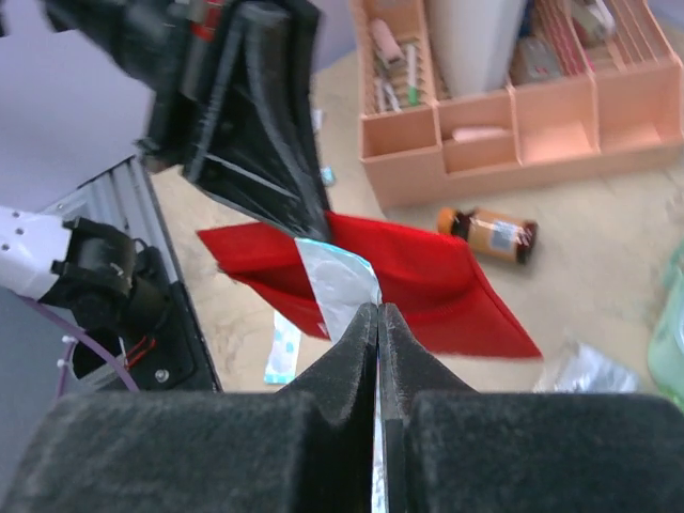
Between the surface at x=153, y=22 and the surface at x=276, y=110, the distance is 0.066 m.
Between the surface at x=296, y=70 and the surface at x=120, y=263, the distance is 0.321 m.
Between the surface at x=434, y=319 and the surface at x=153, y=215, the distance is 0.528 m.
